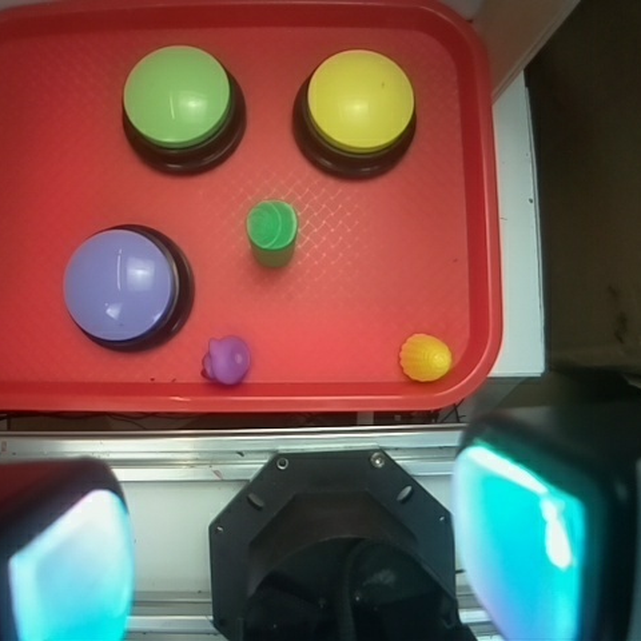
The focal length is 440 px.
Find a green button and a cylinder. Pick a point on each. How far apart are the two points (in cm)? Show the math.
Green button: pixel (179, 100), depth ~ 27.9 cm
Cylinder: pixel (273, 233), depth ~ 24.5 cm
Offset in the image plane ~ 11.3 cm
Depth offset = 27.9 - 24.5 = 3.4 cm
Straight-line distance = sqrt(offset in the image plane**2 + depth offset**2) = sqrt(11.3**2 + 3.4**2) = 11.8 cm
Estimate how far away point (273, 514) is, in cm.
25.6
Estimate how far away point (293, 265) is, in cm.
30.6
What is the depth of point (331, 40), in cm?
31.8
